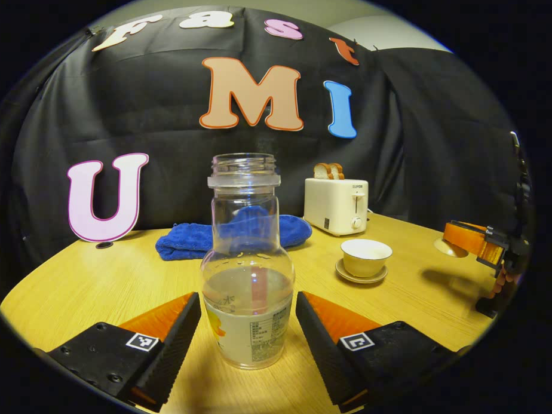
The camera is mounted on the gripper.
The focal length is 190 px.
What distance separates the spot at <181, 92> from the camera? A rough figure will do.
459 millimeters
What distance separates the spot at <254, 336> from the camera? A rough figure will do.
92 millimeters
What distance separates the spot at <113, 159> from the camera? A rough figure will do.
423 millimeters
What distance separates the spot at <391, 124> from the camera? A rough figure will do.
699 millimeters
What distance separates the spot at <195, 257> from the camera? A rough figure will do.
349 millimeters
